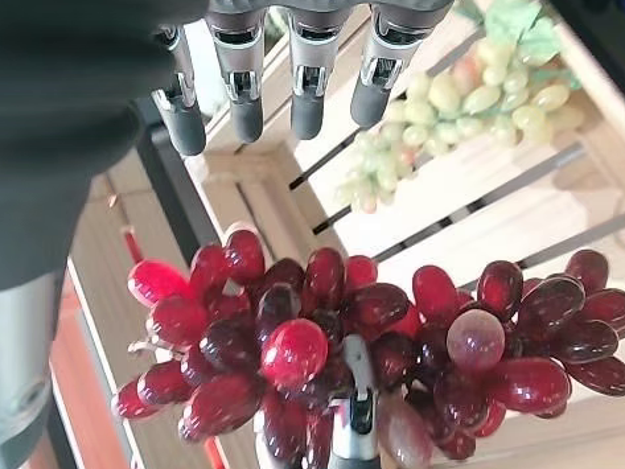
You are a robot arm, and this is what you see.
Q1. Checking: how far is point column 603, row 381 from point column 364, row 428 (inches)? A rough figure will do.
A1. 5 inches

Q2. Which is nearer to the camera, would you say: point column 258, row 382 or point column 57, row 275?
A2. Point column 57, row 275

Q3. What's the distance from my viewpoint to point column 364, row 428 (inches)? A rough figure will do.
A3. 7 inches

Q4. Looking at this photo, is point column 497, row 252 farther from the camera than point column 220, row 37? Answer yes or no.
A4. Yes

